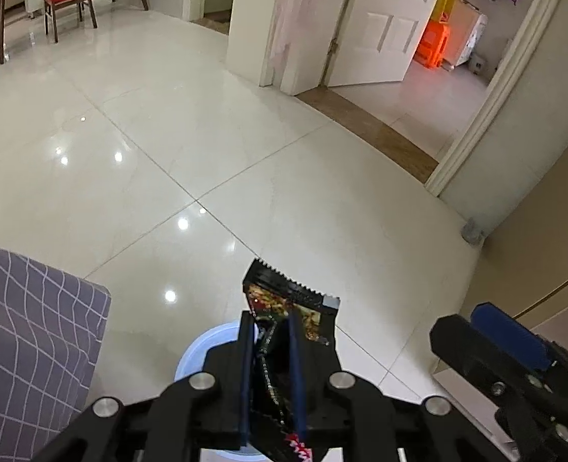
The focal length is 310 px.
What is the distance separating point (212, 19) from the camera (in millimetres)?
2078

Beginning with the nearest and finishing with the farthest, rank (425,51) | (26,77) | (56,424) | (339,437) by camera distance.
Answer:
(339,437) → (56,424) → (26,77) → (425,51)

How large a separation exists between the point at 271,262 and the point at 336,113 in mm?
949

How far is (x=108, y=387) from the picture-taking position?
59.5 cm

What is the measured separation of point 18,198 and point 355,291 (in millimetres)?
1208

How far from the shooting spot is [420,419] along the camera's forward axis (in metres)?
0.062

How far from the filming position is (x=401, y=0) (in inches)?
52.07

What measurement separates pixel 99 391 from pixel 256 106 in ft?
4.213

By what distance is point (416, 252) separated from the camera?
1053 mm

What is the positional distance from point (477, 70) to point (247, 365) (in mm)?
4183

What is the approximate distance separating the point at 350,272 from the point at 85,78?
1.672m

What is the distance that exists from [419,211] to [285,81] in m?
0.896

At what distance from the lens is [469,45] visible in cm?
233.1

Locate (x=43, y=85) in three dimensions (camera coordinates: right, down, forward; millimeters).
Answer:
(-1353, -853, 1248)

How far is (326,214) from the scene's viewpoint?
1059 millimetres

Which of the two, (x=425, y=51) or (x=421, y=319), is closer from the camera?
(x=421, y=319)

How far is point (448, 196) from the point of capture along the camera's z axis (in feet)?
4.014

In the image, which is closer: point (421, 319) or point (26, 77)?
point (421, 319)

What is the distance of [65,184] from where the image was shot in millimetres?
902

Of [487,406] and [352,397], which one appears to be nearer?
[352,397]

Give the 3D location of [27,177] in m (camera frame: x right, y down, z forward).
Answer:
(-0.971, -0.217, 0.882)

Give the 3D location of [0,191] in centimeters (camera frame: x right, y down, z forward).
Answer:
(-107.2, -16.4, 81.9)

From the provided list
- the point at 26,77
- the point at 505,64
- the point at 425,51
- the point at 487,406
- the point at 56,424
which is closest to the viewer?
the point at 56,424
